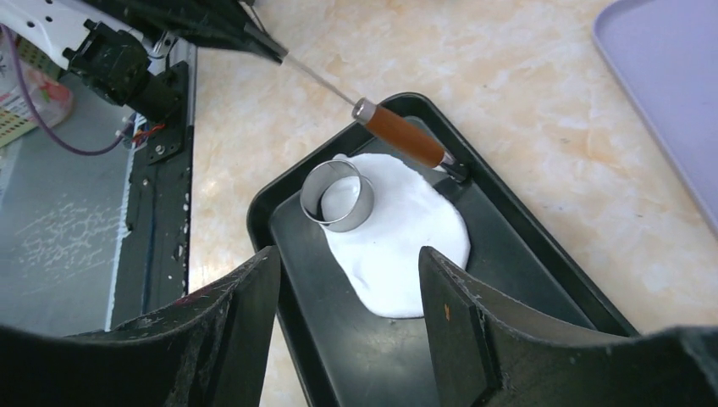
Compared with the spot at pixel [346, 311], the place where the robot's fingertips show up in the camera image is higher.
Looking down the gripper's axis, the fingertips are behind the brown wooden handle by 14 cm.
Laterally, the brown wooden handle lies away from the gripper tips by 3 cm to the right.
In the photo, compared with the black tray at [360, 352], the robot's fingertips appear higher.
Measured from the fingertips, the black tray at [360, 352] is 21 cm away.
